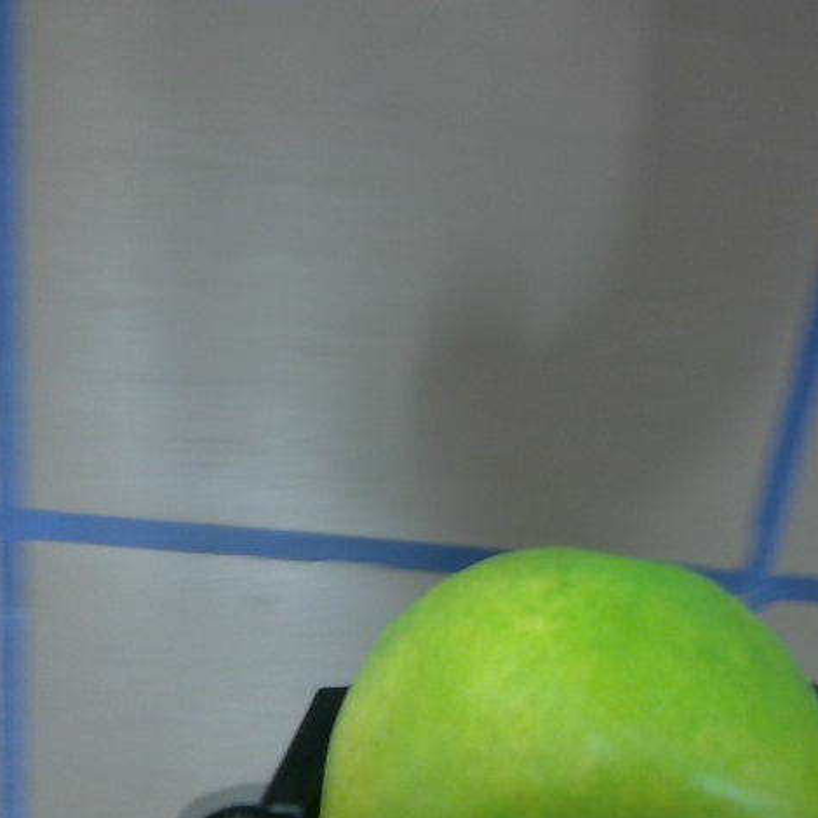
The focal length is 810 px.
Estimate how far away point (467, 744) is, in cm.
10.7
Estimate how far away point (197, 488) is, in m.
0.25
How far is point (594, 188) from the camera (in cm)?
23.0
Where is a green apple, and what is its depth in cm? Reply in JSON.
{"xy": [564, 691], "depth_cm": 11.0}
